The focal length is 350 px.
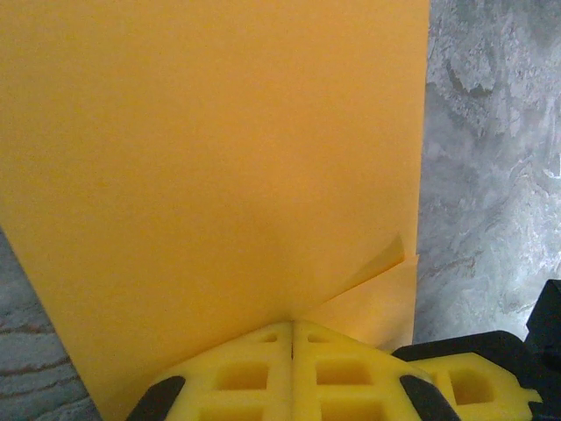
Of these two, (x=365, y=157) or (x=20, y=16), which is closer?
(x=20, y=16)

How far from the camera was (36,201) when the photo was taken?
52mm

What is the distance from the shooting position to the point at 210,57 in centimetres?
6.3

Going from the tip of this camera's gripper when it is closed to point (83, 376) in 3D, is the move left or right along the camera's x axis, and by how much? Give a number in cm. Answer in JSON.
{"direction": "left", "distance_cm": 3.8}

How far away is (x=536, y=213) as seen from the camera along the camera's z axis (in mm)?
216

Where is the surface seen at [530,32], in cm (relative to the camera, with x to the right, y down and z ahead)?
(11.0, -8.0, 15.2)

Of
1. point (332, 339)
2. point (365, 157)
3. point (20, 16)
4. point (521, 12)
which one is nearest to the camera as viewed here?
point (20, 16)

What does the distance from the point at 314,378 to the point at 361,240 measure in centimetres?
5.1

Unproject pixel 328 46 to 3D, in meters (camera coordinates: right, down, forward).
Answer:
(0.010, -0.038, 0.079)

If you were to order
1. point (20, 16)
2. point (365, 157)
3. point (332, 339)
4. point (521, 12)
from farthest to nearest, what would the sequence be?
point (521, 12) > point (365, 157) > point (332, 339) > point (20, 16)

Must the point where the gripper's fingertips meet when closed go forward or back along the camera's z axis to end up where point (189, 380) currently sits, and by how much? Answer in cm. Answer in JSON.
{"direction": "back", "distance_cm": 3.1}

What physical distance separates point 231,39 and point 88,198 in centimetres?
3.8

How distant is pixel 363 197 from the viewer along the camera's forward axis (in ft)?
0.33

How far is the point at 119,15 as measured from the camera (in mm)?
53

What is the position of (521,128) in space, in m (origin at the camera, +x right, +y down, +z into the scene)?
(0.118, -0.041, 0.169)

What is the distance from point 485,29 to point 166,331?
147 mm

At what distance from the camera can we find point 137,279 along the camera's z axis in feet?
0.21

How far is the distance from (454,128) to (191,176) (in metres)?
0.10

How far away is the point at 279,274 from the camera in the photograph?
86mm

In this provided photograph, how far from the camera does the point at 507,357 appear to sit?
0.325 ft

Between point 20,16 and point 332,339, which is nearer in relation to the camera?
point 20,16

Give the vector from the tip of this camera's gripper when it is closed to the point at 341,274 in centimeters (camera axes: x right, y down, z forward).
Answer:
(1.5, -1.6, 0.9)

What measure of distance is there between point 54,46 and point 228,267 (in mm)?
50

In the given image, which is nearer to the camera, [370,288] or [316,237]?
[316,237]

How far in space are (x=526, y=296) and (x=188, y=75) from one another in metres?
0.28

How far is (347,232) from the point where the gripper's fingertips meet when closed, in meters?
0.03

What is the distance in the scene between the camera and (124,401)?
6.9cm
